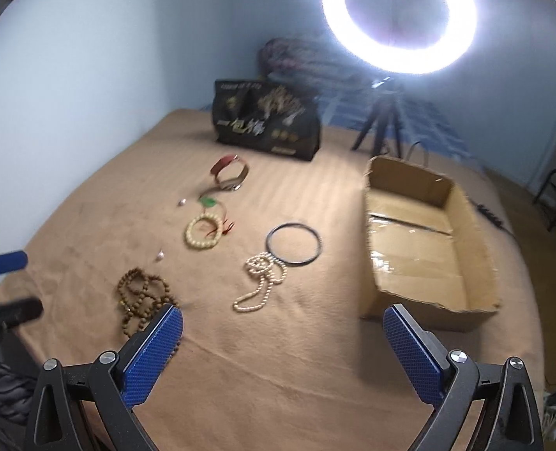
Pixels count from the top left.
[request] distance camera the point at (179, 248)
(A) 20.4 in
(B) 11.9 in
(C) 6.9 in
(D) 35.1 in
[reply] B
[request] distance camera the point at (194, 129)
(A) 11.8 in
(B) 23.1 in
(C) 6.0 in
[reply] B
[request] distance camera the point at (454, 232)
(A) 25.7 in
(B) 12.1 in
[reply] B
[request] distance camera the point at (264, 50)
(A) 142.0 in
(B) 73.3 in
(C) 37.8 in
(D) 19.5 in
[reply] C
